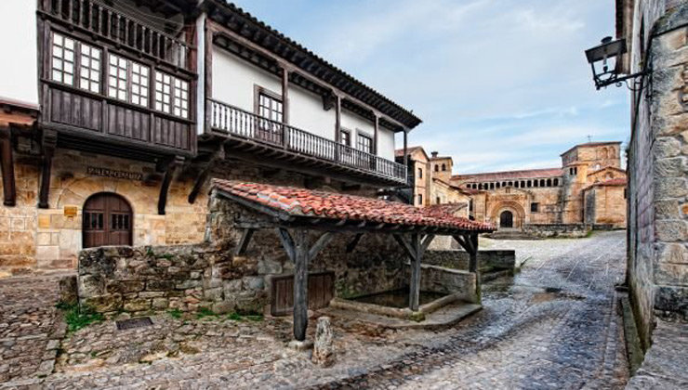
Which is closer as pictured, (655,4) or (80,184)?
(655,4)

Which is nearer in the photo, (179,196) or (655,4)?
(655,4)

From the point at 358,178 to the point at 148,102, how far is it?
806 cm

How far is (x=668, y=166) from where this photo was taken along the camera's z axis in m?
3.42

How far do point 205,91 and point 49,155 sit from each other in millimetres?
3640

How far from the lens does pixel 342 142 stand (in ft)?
49.4

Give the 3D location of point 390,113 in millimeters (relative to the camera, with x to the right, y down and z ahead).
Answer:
(2093, -3699, 16203)

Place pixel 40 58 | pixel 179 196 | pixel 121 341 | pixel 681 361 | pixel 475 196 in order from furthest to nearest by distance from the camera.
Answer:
pixel 475 196
pixel 179 196
pixel 40 58
pixel 121 341
pixel 681 361

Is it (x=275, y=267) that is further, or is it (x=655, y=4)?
(x=275, y=267)

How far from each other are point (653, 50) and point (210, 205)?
7.07 meters

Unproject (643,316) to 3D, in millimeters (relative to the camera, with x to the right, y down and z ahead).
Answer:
(3813, 1543, 4531)

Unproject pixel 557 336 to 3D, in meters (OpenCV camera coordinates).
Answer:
(3.96, 2.63, 6.62)

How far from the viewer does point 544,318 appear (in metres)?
8.03

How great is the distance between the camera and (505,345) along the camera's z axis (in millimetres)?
6145

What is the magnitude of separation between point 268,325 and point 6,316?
4.04m

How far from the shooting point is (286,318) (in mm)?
7191

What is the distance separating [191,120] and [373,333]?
6.89 meters

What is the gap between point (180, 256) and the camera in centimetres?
662

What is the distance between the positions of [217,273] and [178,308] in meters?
0.89

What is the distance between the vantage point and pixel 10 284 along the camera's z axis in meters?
7.12

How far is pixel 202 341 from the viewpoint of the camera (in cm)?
549

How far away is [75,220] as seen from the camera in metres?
8.50

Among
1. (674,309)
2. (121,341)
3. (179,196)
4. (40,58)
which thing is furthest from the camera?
(179,196)
